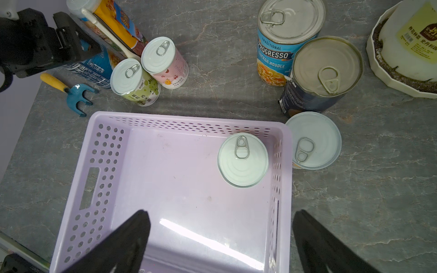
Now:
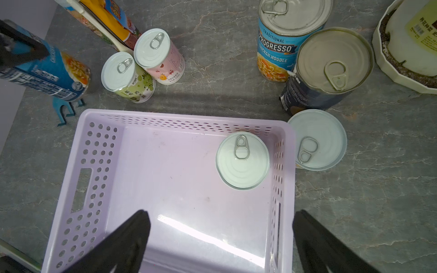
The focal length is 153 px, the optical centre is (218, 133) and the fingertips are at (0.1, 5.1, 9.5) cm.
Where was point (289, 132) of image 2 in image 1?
[287, 133]
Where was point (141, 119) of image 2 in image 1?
[147, 121]
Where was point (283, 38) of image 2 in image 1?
[280, 46]
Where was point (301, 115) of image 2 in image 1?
[298, 117]
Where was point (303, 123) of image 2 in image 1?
[299, 124]
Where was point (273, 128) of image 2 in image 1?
[272, 129]
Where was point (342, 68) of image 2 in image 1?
[334, 73]
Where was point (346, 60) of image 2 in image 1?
[338, 66]
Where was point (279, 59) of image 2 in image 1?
[277, 65]
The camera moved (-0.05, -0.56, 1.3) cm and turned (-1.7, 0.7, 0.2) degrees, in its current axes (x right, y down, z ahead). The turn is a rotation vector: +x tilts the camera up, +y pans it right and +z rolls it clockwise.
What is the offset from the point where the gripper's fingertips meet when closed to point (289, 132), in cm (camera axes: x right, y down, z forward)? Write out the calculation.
In image 1: (287, 133)
Lens distortion: small
Corrected for the turn = (287, 133) rotated by (1.7, -0.7, -0.2) degrees = (285, 128)
Parallax in x = 285 - 289 = -4 px, too small to triangulate
Depth by eye: about 18.6 cm
Right of the camera = (x - centre x) * depth / focal length = (289 - 218) * 18.6 / 153 = 8.6 cm
Down from the camera = (y - centre y) * depth / focal length = (132 - 133) * 18.6 / 153 = -0.1 cm
From the fingertips = (right, down, depth) - fingertips = (8.6, -0.1, 18.6) - (0.1, 5.1, 9.5) = (8.5, -5.2, 9.1) cm
Between the fingers? no
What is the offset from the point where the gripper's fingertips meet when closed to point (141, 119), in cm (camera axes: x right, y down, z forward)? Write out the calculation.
In image 1: (147, 121)
Lens distortion: small
Corrected for the turn = (147, 121) rotated by (1.7, -0.7, -0.2) degrees = (144, 117)
Parallax in x = 144 - 141 = 3 px, too small to triangulate
Depth by eye: about 25.9 cm
Right of the camera: about -13.0 cm
Down from the camera: about -2.1 cm
From the fingertips = (right, down, depth) - fingertips = (-13.0, -2.1, 25.9) - (0.1, 5.1, 9.5) = (-13.1, -7.2, 16.4) cm
Between the fingers? no
